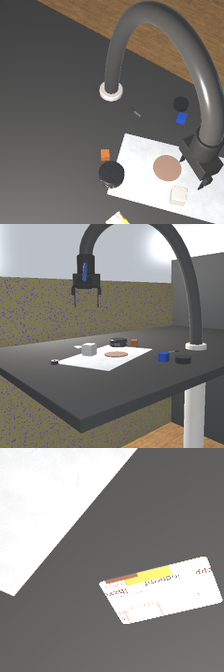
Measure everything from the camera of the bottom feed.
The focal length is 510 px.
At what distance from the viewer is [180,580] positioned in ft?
1.284

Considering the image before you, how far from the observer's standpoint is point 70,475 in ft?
1.082

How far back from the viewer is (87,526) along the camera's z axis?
360 mm

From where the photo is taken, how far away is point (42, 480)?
33.4cm

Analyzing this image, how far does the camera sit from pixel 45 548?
37.5 centimetres
